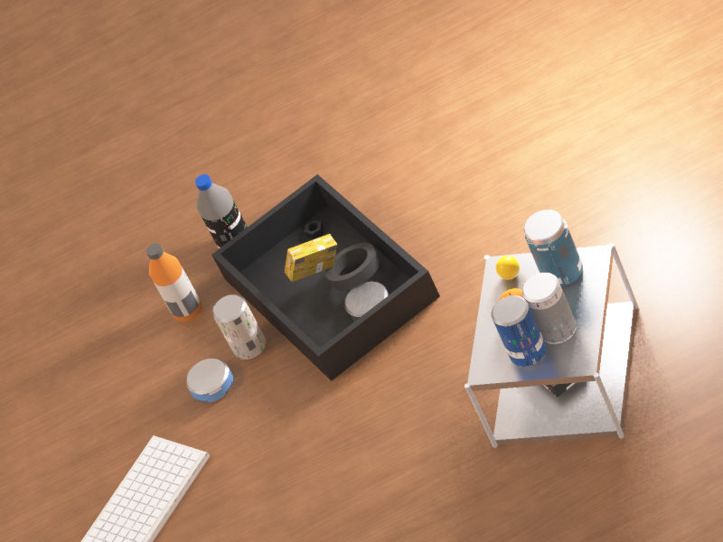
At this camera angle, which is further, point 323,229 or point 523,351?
point 323,229

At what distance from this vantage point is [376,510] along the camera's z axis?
522.8 cm

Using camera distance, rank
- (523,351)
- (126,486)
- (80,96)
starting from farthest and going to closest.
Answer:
(80,96)
(126,486)
(523,351)

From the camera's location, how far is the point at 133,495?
5.410 meters

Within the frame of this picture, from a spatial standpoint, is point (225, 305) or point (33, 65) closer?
point (225, 305)

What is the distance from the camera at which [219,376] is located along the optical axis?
5508 mm

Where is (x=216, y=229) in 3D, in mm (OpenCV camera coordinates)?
(-278, -79, 5685)

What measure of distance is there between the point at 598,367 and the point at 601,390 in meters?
0.041

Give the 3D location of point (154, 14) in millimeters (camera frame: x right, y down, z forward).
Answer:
(-438, -544, 6290)

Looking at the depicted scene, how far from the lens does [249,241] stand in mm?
5685

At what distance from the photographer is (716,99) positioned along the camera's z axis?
5612mm

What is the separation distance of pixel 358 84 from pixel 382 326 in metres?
0.685

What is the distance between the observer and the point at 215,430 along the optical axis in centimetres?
547.2

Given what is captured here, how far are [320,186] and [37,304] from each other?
2.032 feet

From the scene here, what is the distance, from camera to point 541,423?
5217 millimetres

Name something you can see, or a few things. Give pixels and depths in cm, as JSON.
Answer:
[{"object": "nut", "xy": [312, 227], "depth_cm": 571.8}, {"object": "can", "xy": [239, 327], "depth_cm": 548.9}]

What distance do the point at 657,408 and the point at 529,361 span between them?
262mm

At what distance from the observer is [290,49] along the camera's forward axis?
19.961 feet
